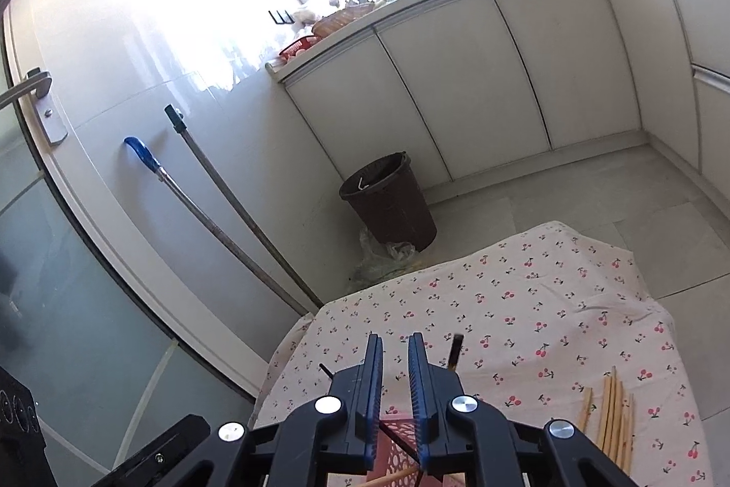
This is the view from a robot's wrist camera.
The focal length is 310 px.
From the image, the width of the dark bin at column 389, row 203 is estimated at 211 millimeters.
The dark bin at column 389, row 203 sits 939 millimeters from the camera.
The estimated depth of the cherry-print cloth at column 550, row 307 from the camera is 353 millimeters.
